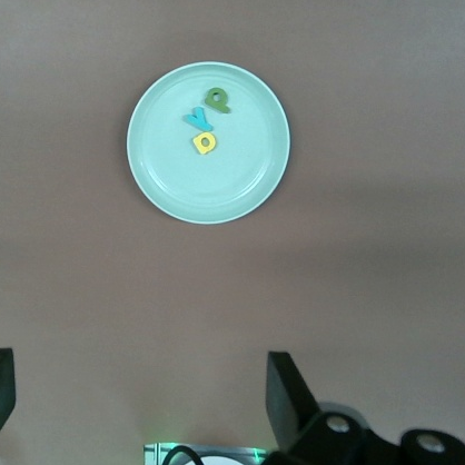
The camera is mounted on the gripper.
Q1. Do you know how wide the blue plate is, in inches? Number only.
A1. 7.8

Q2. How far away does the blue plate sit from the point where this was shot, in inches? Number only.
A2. 22.0

